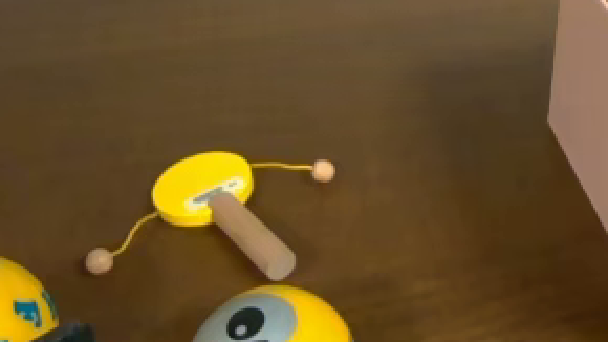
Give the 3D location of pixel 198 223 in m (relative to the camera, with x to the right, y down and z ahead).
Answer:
(-0.049, 0.025, 0.348)

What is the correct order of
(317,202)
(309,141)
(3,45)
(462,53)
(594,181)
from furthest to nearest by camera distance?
(3,45), (462,53), (309,141), (317,202), (594,181)

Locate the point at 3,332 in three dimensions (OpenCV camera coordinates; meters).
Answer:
(-0.099, 0.054, 0.257)

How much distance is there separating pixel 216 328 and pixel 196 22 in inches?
12.78

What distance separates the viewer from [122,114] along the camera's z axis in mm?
436

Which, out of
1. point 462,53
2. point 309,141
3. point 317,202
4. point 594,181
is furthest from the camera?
point 462,53

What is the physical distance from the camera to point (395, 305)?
29.7 centimetres

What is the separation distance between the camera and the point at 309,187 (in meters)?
0.362

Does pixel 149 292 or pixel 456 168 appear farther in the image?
pixel 456 168

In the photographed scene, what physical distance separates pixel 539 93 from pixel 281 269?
194mm

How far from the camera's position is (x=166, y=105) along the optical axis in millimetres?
436

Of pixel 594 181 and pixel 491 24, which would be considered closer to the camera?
pixel 594 181

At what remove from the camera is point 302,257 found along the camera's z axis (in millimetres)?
327

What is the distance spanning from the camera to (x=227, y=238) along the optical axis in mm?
344

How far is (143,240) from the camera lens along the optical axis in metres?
0.352

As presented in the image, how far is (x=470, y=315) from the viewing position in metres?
0.286

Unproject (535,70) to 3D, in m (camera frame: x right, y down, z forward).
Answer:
(0.147, -0.063, 0.412)

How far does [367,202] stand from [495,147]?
7.9 cm

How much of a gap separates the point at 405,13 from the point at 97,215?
250 millimetres

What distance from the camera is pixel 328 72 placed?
44.1 cm

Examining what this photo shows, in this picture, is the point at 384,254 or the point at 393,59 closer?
the point at 384,254

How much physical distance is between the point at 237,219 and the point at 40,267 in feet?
0.309

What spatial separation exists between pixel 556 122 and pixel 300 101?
0.154m
